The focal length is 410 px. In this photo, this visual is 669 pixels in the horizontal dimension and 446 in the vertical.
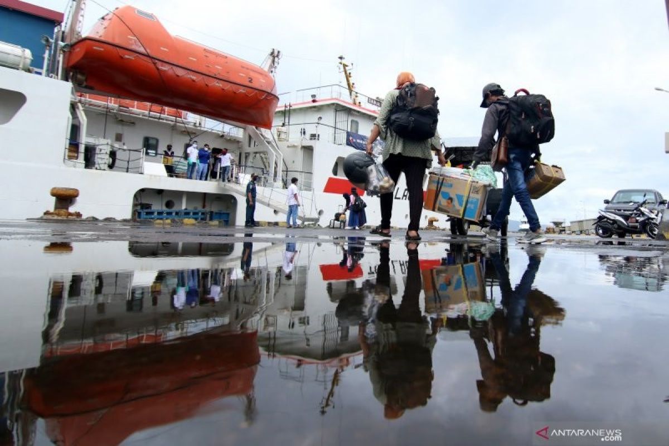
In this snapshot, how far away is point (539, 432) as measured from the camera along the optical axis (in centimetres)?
56

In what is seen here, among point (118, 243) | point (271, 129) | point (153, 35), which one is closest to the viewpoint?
point (118, 243)

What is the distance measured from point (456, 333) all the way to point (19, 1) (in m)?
16.2

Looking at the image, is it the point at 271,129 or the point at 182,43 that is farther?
the point at 271,129

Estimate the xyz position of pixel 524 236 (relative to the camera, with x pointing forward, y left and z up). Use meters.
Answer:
(5.23, -2.42, -0.17)

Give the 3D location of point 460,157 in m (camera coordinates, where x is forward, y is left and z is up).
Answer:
(15.83, -4.84, 2.52)

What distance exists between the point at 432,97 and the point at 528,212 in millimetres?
1693

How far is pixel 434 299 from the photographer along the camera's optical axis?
1.37 m

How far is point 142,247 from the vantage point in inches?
122

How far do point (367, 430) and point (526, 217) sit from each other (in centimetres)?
455

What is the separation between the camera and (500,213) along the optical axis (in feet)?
16.9

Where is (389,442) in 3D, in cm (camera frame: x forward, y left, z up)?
(52, -7, -28)

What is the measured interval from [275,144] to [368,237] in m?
10.6

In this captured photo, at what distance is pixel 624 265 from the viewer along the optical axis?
2.64 metres

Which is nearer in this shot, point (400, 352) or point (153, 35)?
point (400, 352)

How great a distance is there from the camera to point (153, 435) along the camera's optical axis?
520 millimetres

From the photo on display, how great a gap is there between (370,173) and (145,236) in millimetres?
2601

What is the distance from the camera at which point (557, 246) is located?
15.1 ft

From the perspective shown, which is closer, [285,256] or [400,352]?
[400,352]

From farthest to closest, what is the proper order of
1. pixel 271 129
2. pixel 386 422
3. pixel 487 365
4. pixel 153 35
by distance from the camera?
pixel 271 129 → pixel 153 35 → pixel 487 365 → pixel 386 422

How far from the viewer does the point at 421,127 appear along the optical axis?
162 inches

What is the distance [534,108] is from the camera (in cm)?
429

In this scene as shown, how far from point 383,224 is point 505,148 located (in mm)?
1657
